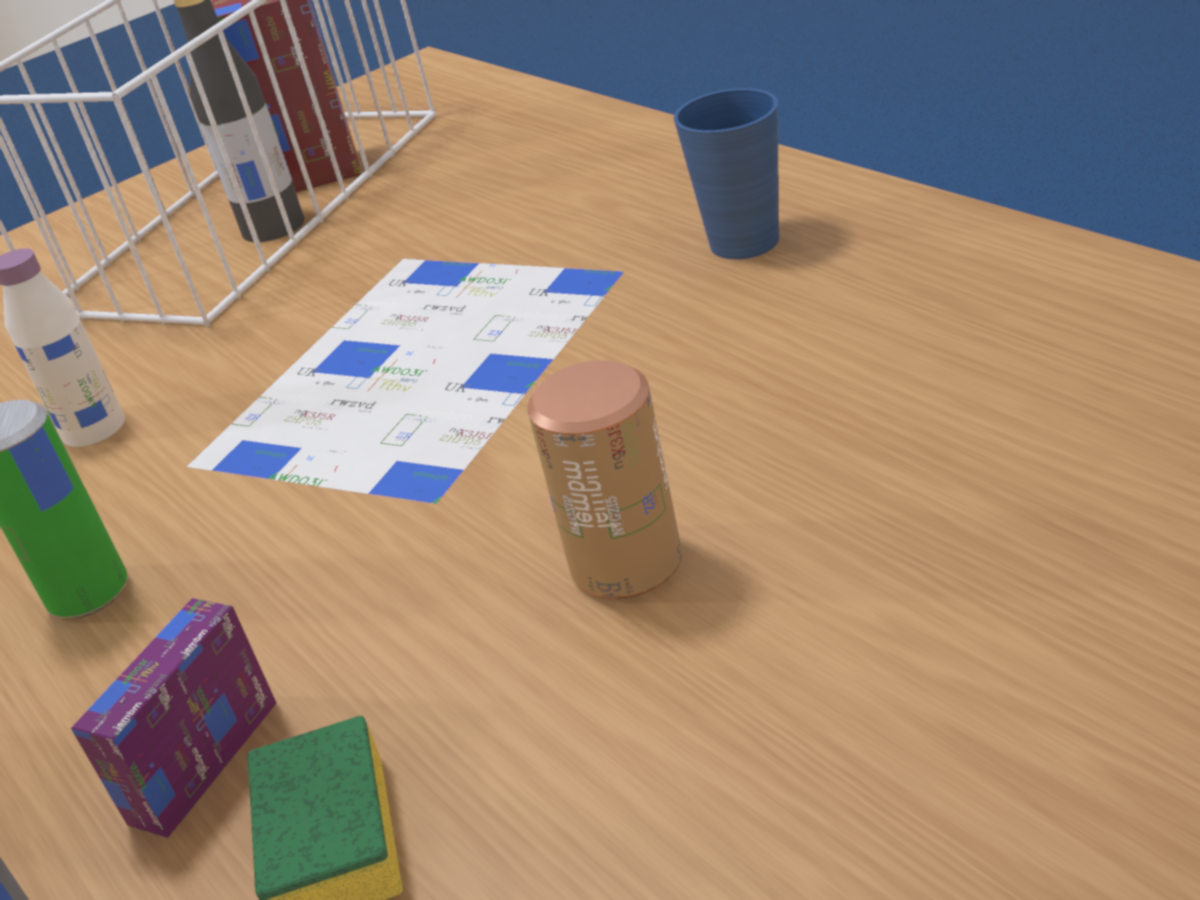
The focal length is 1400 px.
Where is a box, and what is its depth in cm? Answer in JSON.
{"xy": [176, 716], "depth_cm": 70.0}
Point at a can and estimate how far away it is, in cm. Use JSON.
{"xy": [606, 477], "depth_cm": 73.4}
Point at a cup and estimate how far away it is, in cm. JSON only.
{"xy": [734, 168], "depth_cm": 102.9}
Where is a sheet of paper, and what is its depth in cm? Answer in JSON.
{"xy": [411, 379], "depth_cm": 102.8}
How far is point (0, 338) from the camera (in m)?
1.218
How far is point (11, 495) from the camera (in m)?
0.809
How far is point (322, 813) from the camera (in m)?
0.656
